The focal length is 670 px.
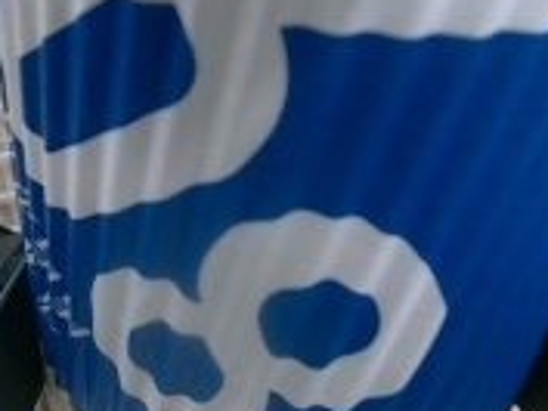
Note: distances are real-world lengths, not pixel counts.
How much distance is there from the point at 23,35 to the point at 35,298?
35 millimetres

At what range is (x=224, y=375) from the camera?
2.52 inches

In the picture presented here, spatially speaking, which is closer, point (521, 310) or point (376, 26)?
point (376, 26)

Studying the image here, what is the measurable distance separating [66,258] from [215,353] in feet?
0.06

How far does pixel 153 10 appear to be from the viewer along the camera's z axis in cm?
4.8

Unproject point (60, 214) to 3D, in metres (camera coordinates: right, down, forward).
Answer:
(-0.020, 0.001, 0.062)

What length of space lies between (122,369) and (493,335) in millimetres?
37

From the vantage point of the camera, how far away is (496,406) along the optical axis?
77mm

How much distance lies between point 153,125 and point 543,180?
32 mm

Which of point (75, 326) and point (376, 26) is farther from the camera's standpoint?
point (75, 326)

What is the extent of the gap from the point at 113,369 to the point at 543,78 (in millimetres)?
48

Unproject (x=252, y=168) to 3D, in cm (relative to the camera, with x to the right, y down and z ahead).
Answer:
(-0.2, -0.3, 5.3)

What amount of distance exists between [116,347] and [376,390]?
26 mm

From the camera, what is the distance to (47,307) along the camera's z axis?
73 mm

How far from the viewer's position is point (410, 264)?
0.189 ft

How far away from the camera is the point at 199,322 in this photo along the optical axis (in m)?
0.06

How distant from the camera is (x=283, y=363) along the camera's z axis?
0.205 ft

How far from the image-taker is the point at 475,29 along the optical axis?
0.05 meters

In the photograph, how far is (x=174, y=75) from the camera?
0.05 meters

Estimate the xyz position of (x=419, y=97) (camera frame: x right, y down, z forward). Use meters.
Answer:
(0.010, -0.008, 0.049)
